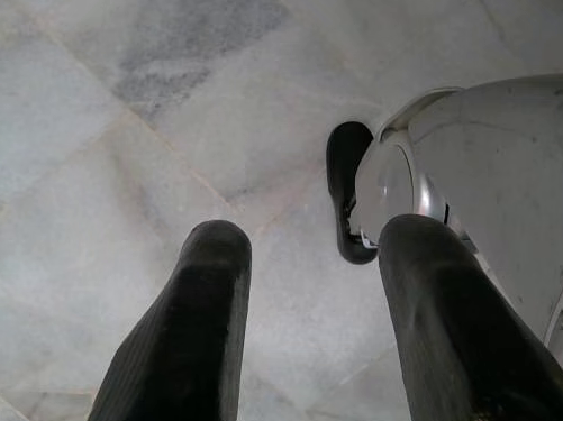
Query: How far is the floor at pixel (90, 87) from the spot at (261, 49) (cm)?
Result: 23.1 cm
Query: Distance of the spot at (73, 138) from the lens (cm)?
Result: 61.6 cm
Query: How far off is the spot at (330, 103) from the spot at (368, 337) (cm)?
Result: 32.7 cm
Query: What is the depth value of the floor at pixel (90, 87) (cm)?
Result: 60.7 cm
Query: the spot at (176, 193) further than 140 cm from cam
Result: no
